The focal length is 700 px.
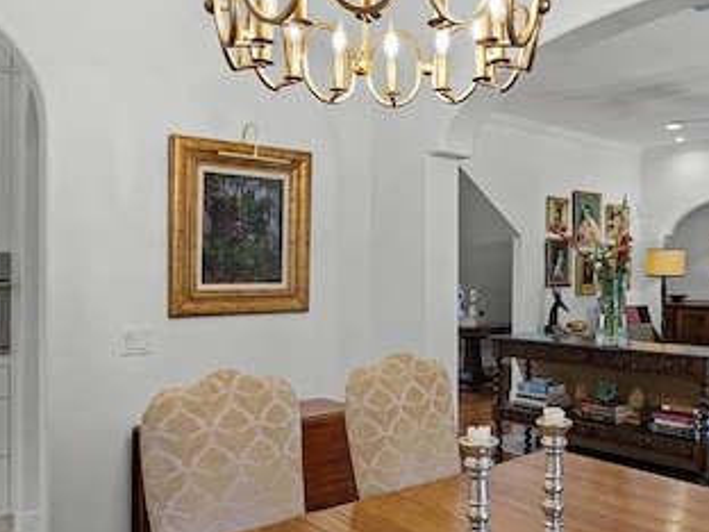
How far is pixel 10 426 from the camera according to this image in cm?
382

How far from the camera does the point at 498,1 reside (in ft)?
5.25

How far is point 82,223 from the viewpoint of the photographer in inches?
114

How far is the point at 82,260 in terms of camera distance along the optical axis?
9.49 feet

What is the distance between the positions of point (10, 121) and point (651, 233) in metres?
7.12

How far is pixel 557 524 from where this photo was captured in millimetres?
1570

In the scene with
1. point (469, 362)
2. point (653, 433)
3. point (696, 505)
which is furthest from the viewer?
point (469, 362)

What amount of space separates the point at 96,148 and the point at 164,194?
318mm

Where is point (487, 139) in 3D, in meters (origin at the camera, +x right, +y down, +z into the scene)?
(1.33, -1.25, 6.83)

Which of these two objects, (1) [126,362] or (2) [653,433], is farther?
(2) [653,433]

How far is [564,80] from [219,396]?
4575 millimetres

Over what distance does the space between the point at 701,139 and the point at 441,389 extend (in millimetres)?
6809

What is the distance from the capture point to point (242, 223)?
10.9 ft

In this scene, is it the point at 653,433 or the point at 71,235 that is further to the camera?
the point at 653,433

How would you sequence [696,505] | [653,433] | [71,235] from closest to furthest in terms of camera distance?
[696,505] < [71,235] < [653,433]

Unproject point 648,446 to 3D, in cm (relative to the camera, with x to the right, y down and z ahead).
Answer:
(178, 109, 407)

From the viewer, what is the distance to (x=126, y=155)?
3.00 meters

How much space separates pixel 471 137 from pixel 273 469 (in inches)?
78.7

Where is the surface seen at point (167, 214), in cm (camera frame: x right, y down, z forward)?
(-78, -22, 309)

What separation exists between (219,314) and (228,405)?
1186 mm

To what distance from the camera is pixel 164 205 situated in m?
3.09

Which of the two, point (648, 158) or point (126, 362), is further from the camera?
point (648, 158)

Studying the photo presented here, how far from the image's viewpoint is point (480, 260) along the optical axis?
28.2ft
